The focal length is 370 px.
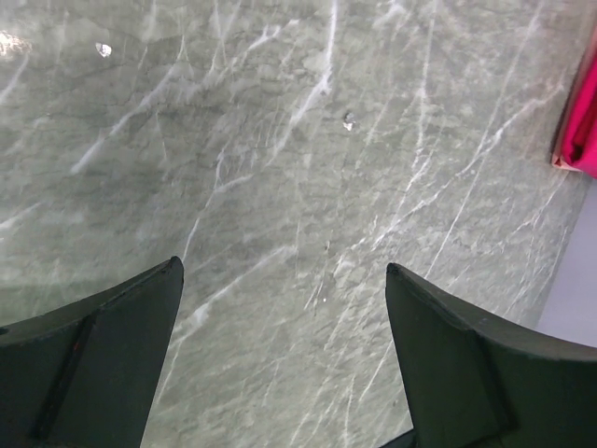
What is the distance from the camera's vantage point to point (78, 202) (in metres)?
0.203

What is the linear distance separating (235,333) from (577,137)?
0.507m

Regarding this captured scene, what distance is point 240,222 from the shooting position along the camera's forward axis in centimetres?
26.6

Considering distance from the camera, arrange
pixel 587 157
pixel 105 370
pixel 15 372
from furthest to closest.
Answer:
pixel 587 157, pixel 105 370, pixel 15 372

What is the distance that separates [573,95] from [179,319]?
0.569m

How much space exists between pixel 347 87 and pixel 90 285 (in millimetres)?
227

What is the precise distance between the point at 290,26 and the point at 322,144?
85 millimetres

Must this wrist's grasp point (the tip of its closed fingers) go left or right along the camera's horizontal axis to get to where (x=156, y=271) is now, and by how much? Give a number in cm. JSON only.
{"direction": "left", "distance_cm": 4.3}

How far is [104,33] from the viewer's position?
0.185 metres

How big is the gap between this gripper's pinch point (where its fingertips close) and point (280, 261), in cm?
15.0

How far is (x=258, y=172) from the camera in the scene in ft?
0.857

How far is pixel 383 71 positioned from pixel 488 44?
0.480 feet

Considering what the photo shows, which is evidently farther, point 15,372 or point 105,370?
point 105,370

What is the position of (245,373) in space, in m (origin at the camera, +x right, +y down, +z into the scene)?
(-0.045, 0.128, 0.317)

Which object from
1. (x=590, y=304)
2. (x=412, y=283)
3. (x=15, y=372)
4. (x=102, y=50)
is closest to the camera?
(x=15, y=372)

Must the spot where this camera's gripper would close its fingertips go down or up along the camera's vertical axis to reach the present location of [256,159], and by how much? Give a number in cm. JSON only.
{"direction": "up", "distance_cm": 6.5}

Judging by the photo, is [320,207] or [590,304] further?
[590,304]

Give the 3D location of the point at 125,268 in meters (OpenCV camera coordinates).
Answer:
(-0.108, 0.026, 0.229)

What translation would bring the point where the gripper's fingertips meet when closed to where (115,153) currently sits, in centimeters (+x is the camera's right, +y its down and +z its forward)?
(-9.7, -5.9, 5.6)

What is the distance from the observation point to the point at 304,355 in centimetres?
35.2

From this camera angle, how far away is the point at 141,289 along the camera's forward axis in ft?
0.364

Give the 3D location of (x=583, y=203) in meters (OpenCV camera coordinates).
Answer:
(0.520, -0.041, 0.656)

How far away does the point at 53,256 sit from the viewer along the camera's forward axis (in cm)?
20.4

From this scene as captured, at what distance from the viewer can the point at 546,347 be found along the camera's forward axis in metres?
0.068

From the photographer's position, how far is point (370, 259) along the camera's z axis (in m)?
0.362

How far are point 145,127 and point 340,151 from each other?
15.2 centimetres

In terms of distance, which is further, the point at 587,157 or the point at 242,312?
the point at 587,157
